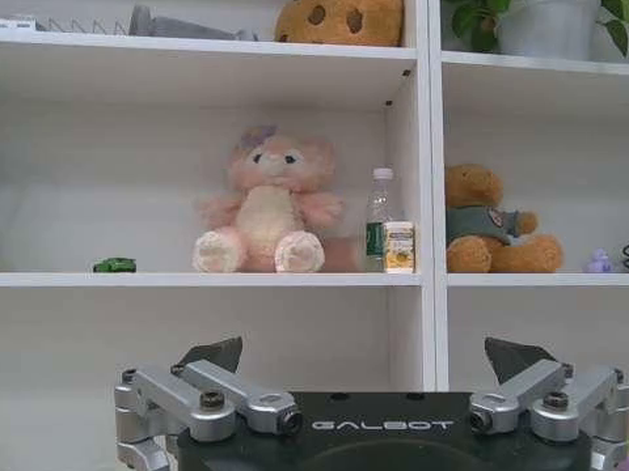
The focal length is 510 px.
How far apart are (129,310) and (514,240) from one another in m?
0.741

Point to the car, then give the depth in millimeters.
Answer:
(114, 263), 759 millimeters

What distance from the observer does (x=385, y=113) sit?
996 mm

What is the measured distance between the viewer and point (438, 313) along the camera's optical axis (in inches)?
29.21

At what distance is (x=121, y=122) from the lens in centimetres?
97.1

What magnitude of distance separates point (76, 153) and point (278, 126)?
374mm

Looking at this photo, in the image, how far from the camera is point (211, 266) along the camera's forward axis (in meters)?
0.764

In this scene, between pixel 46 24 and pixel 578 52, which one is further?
pixel 46 24

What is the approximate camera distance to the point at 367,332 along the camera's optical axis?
0.971 m

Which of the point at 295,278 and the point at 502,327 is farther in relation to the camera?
the point at 502,327

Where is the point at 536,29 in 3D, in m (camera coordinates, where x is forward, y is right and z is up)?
(0.825, 0.368, 0.342)

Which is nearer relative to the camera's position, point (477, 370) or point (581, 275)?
point (581, 275)

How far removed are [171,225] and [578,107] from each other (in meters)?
0.805

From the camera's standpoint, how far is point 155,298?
94.7cm

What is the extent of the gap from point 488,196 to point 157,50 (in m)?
0.591

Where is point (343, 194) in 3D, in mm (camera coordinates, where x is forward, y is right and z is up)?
(988, 57, 79)

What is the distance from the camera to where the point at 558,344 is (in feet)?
3.254

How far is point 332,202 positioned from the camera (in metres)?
0.848
